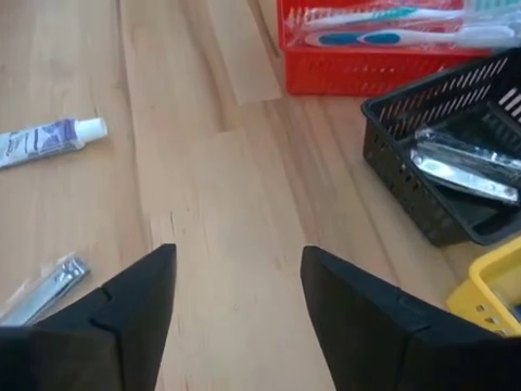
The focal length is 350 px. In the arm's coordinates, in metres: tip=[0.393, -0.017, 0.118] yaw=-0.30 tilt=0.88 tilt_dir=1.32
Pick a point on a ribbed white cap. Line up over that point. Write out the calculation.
Ribbed white cap: at (91, 128)
Going straight down, the gripper lands at: (241, 329)
Offset right in the image ≈ -0.114 m
Offset up in the image ≈ 0.149 m
Image right, in the arm's axes = (cos(yaw), sin(yaw)) = (cos(-0.30), sin(-0.30)) = (0.955, -0.296)
Image up, in the arm's axes = (-sin(yaw), cos(yaw)) = (0.296, 0.955)
Move = offset right × image right + offset up × image up = -0.114 × (0.955, -0.296) + 0.149 × (0.296, 0.955) = (-0.065, 0.176) m
New position = tip + move = (0.393, -0.017) + (-0.065, 0.176) = (0.328, 0.159) m
Length of the move = √((-0.065)² + 0.176²) = 0.188 m
Lined up before moving (within 0.02 m)? 0.188 ≥ 0.02, so no
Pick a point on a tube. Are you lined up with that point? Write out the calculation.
Tube: at (40, 141)
Going straight down, the gripper lands at: (241, 329)
Offset right in the image ≈ -0.155 m
Offset up in the image ≈ 0.138 m
Image right, in the arm's axes = (cos(yaw), sin(yaw)) = (cos(-0.30), sin(-0.30)) = (0.955, -0.296)
Image up, in the arm's axes = (-sin(yaw), cos(yaw)) = (0.296, 0.955)
Move = offset right × image right + offset up × image up = -0.155 × (0.955, -0.296) + 0.138 × (0.296, 0.955) = (-0.107, 0.178) m
New position = tip + move = (0.393, -0.017) + (-0.107, 0.178) = (0.286, 0.161) m
Length of the move = √((-0.107)² + 0.178²) = 0.208 m
Lined up (within 0.02 m)? 0.208 ≥ 0.02, so no
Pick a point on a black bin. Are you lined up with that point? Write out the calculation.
Black bin: at (499, 93)
Going straight down, the gripper lands at: (241, 329)
Offset right in the image ≈ 0.217 m
Offset up in the image ≈ 0.178 m
Image right, in the arm's axes = (cos(yaw), sin(yaw)) = (cos(-0.30), sin(-0.30)) = (0.955, -0.296)
Image up, in the arm's axes = (-sin(yaw), cos(yaw)) = (0.296, 0.955)
Move = offset right × image right + offset up × image up = 0.217 × (0.955, -0.296) + 0.178 × (0.296, 0.955) = (0.260, 0.106) m
New position = tip + move = (0.393, -0.017) + (0.260, 0.106) = (0.653, 0.089) m
Length of the move = √(0.260² + 0.106²) = 0.281 m
Lined up (within 0.02 m)? 0.281 ≥ 0.02, so no
